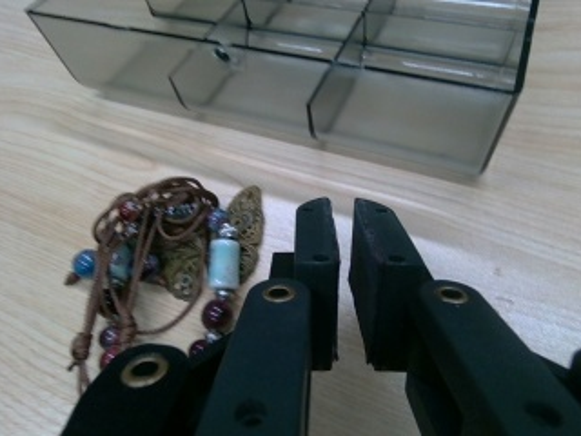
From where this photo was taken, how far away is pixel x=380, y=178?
I'd estimate 0.146 metres.
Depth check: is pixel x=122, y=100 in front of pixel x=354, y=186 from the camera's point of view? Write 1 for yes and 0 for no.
0
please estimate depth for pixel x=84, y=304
0.135 metres, roughly.
